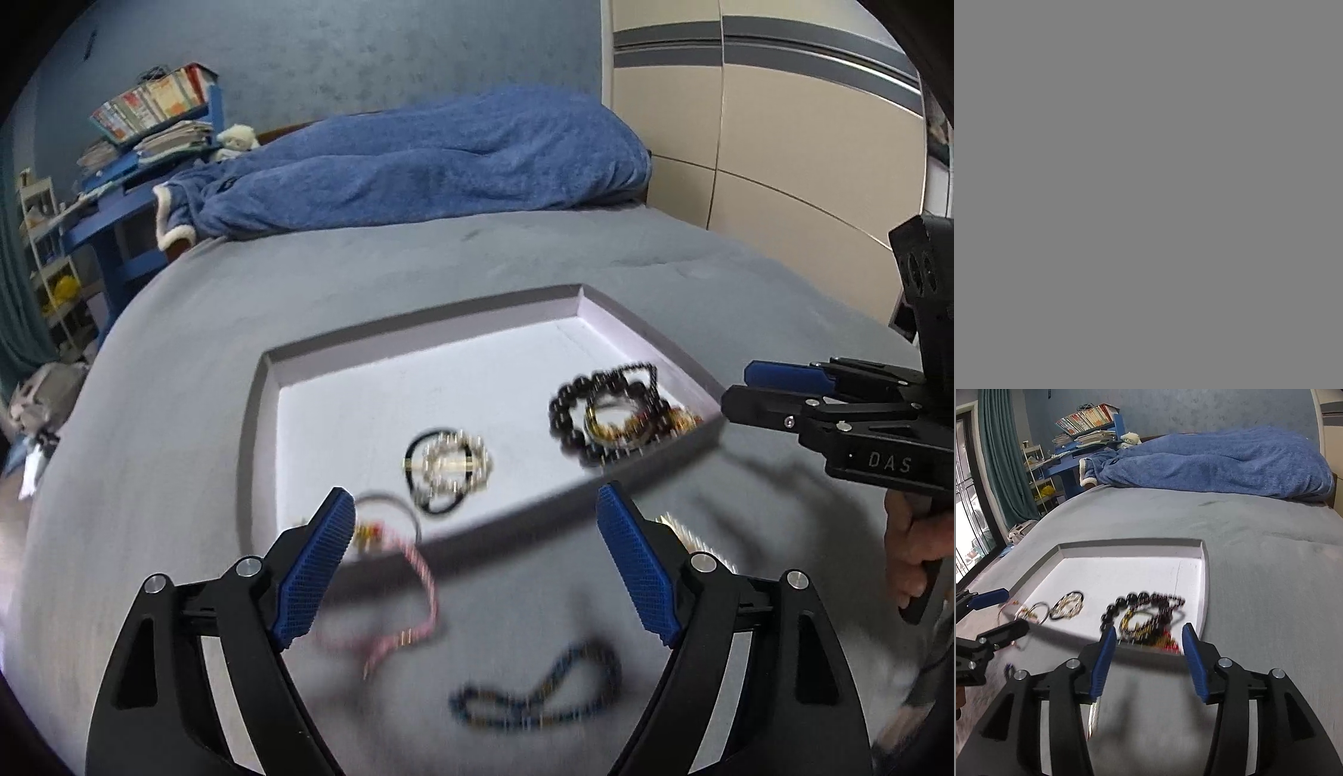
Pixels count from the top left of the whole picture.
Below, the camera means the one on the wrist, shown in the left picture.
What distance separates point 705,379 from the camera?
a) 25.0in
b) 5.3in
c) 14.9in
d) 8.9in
d
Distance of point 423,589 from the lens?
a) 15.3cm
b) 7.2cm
a
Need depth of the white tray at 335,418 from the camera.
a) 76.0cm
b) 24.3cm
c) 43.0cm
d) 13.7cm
b
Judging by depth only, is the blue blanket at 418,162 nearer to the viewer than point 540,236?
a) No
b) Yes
a
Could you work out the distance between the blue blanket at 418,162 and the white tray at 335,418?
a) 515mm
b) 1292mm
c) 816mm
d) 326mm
c
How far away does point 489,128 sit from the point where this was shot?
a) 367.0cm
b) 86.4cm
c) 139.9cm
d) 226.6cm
b
